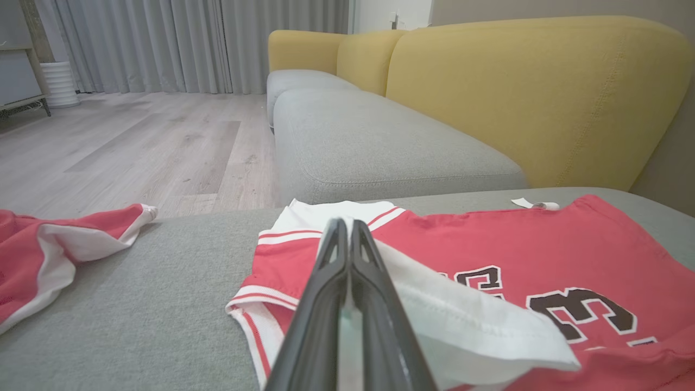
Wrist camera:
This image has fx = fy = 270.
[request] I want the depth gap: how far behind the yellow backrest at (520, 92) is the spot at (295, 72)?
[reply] 1.34 m.
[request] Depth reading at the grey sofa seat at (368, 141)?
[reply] 0.61 m.
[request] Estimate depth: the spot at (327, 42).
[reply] 2.33 m.
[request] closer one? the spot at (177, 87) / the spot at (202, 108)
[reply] The spot at (202, 108).
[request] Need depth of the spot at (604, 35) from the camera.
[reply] 0.51 m.
